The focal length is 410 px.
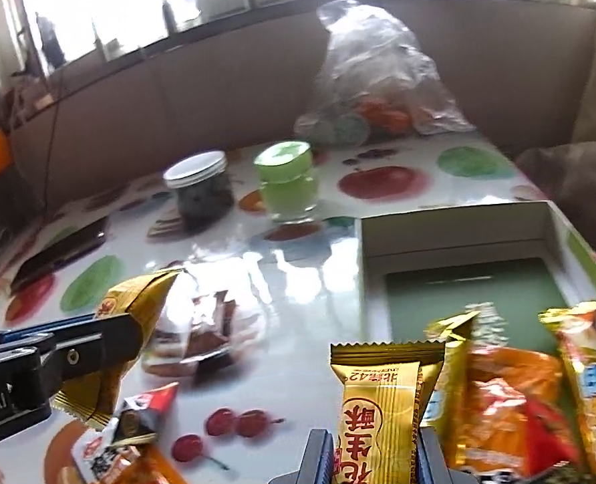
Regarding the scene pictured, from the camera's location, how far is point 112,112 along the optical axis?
669mm

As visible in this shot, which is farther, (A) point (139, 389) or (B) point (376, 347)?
(A) point (139, 389)

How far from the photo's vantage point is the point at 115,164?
27.71 inches

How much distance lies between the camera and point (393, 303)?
0.26 meters

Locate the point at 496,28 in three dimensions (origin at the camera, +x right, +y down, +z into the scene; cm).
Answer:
(29.9, -37.3, 56.0)

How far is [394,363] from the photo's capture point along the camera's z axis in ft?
0.41

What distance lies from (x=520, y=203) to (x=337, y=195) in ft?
0.64

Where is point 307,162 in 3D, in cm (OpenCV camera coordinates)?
(0.8, -7.6, 38.8)

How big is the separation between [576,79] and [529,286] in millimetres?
563

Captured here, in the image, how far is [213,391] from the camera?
24.1cm

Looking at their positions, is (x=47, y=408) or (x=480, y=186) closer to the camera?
(x=47, y=408)

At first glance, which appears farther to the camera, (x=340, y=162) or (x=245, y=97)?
(x=245, y=97)

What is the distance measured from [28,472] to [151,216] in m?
0.35

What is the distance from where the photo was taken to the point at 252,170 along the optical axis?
0.55 meters

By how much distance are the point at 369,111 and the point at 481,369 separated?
411 mm

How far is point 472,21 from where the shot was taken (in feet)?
1.84

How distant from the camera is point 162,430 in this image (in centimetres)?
22.3

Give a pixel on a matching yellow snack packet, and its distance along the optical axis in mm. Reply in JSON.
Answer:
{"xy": [380, 427], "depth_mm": 104}
